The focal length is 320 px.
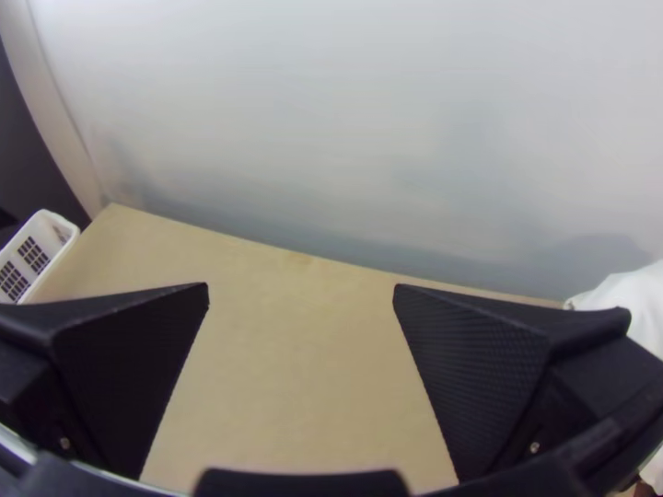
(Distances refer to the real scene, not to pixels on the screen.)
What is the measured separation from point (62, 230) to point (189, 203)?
440mm

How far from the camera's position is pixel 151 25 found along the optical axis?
40.5 cm

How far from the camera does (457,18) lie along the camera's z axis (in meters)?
0.281

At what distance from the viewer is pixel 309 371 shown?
0.388 m

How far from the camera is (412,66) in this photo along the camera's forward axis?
0.352m

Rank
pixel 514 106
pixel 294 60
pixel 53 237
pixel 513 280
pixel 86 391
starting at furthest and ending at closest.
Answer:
pixel 53 237 → pixel 513 280 → pixel 294 60 → pixel 514 106 → pixel 86 391

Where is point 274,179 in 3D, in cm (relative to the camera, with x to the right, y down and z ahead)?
(-11.1, -13.4, 60.4)

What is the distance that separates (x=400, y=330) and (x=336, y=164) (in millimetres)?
291

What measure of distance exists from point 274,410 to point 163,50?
0.629m

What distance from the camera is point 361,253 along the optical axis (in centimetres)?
67.1

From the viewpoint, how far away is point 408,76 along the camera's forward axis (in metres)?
0.366

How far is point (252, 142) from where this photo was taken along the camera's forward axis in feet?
1.807

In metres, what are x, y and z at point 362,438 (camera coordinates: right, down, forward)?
(0.040, 0.224, 0.322)

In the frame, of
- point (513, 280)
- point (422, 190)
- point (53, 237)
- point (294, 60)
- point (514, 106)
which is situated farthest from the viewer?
point (53, 237)

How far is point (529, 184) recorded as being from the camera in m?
0.410

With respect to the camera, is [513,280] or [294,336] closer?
[294,336]

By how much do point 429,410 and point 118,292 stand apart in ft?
1.828

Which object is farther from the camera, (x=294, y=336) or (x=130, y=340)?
(x=294, y=336)

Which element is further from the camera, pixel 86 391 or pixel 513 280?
pixel 513 280

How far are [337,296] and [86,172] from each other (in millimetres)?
1229

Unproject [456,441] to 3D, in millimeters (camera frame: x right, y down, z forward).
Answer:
(36, 55, 72)

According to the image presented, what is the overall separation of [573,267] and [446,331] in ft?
1.926

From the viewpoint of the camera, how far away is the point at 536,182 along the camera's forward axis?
1.319ft
